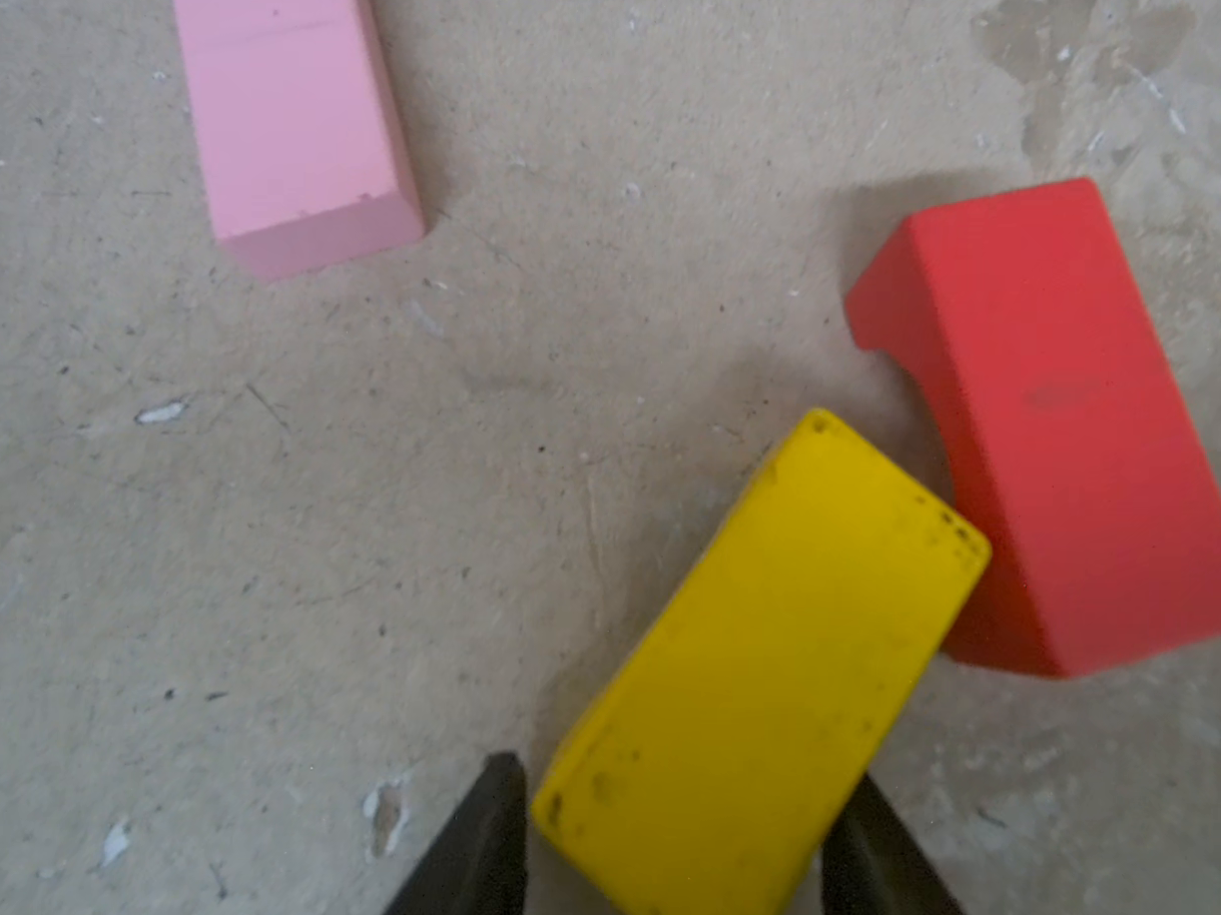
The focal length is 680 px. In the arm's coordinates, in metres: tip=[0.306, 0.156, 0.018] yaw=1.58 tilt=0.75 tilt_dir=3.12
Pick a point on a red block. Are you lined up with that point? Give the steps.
Red block: pixel (999, 296)
Where the gripper would land if lowered vertically: (659, 795)
Error right in the picture ≈ 0.046 m
Error up in the picture ≈ 0.061 m
Picture right, in the arm's axes = (cos(yaw), sin(yaw)) = (cos(1.58), sin(1.58)) = (-0.009, 1.000)
Picture up, in the arm's axes = (-sin(yaw), cos(yaw)) = (-1.000, -0.009)
Move = error right · picture right + error up · picture up = 0.046 · (-0.009, 1.000) + 0.061 · (-1.000, -0.009) = (-0.061, 0.045) m
Goal = tip + move = (0.306, 0.156) + (-0.061, 0.045) = (0.245, 0.201) m
Length of the move = √((-0.061)² + 0.045²) = 0.076 m
Lined up (within 0.02 m)? 0.076 ≥ 0.02, so no
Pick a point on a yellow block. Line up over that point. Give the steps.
Yellow block: pixel (704, 772)
Where the gripper would land if lowered vertically: (659, 795)
Error right in the picture ≈ 0.005 m
Error up in the picture ≈ 0.006 m
Picture right, in the arm's axes = (cos(yaw), sin(yaw)) = (cos(1.58), sin(1.58)) = (-0.009, 1.000)
Picture up, in the arm's axes = (-sin(yaw), cos(yaw)) = (-1.000, -0.009)
Move = error right · picture right + error up · picture up = 0.005 · (-0.009, 1.000) + 0.006 · (-1.000, -0.009) = (-0.006, 0.005) m
Goal = tip + move = (0.306, 0.156) + (-0.006, 0.005) = (0.300, 0.161) m
Length of the move = √((-0.006)² + 0.005²) = 0.008 m
Lined up before the move (within 0.02 m)? 0.008 < 0.02, so yes
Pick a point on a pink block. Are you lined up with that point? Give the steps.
Pink block: pixel (297, 129)
Where the gripper would land if lowered vertically: (659, 795)
Error right in the picture ≈ -0.058 m
Error up in the picture ≈ 0.093 m
Picture right, in the arm's axes = (cos(yaw), sin(yaw)) = (cos(1.58), sin(1.58)) = (-0.009, 1.000)
Picture up, in the arm's axes = (-sin(yaw), cos(yaw)) = (-1.000, -0.009)
Move = error right · picture right + error up · picture up = -0.058 · (-0.009, 1.000) + 0.093 · (-1.000, -0.009) = (-0.092, -0.059) m
Goal = tip + move = (0.306, 0.156) + (-0.092, -0.059) = (0.214, 0.097) m
Length of the move = √((-0.092)² + (-0.059)²) = 0.109 m
Lined up (within 0.02 m)? 0.109 ≥ 0.02, so no
